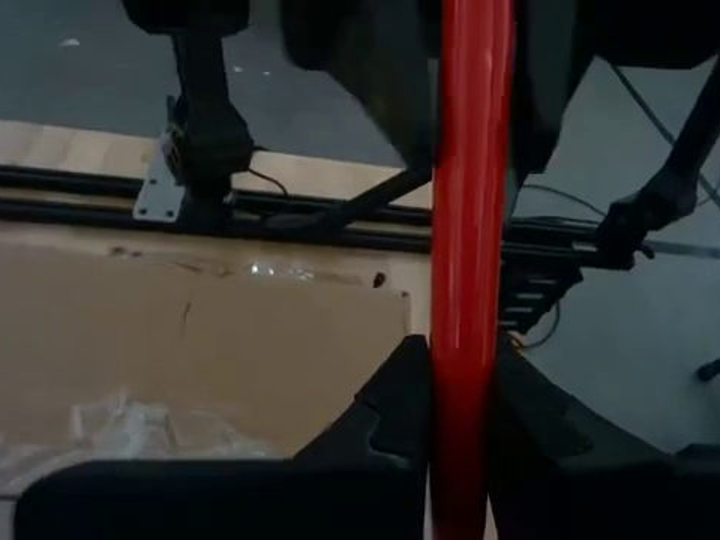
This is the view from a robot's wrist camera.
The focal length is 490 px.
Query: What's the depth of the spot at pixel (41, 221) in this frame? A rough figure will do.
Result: 0.60 meters.
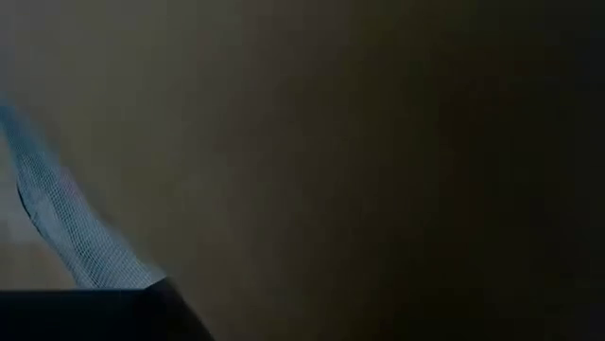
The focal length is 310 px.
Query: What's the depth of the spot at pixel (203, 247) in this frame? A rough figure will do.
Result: 0.20 meters.
